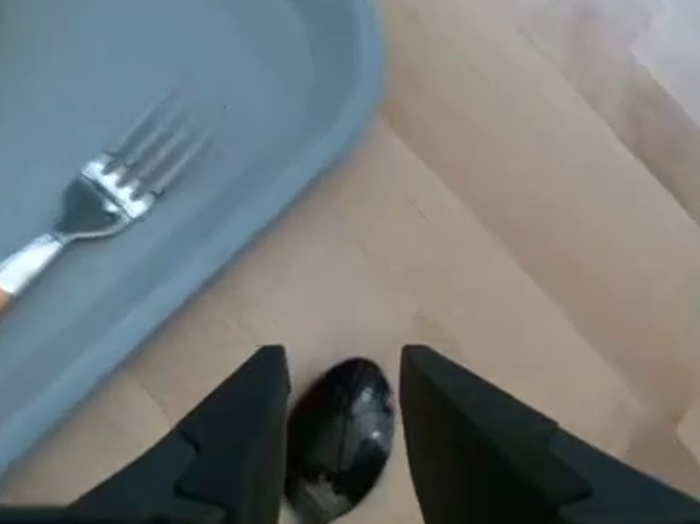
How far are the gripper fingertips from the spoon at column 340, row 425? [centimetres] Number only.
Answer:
9.9
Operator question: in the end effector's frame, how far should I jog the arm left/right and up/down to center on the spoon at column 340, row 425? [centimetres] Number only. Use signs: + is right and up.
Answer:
0.4, -6.5
